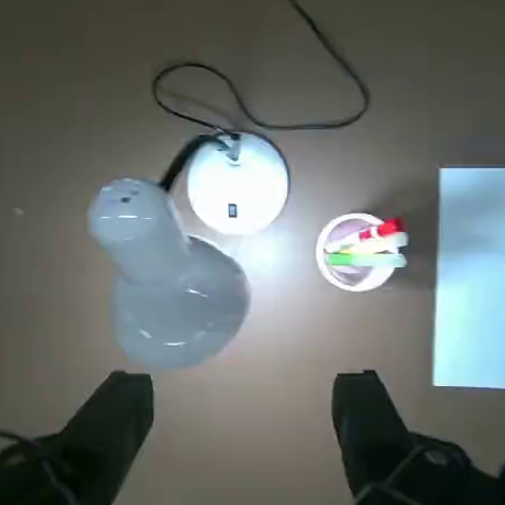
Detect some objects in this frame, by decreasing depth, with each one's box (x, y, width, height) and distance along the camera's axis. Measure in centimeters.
- green marker: [327, 253, 79, 14]; 54.3 cm
- white cup: [316, 213, 79, 79]; 52.8 cm
- yellow marker: [340, 232, 68, 22]; 46.1 cm
- red marker: [325, 218, 79, 35]; 45.0 cm

